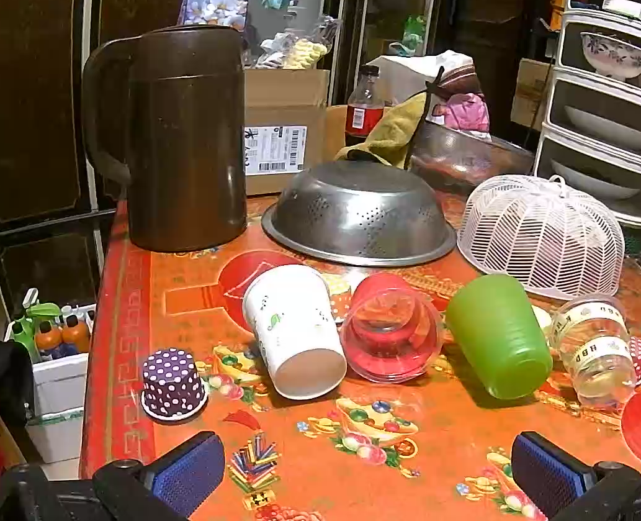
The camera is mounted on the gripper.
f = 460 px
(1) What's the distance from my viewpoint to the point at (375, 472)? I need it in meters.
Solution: 0.26 meters
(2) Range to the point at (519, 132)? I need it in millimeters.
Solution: 1334 millimeters
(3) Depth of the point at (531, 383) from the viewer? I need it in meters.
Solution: 0.31 meters
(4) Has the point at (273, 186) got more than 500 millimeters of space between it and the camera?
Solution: yep
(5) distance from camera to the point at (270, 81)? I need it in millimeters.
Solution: 624 millimeters
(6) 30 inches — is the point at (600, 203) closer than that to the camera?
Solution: yep
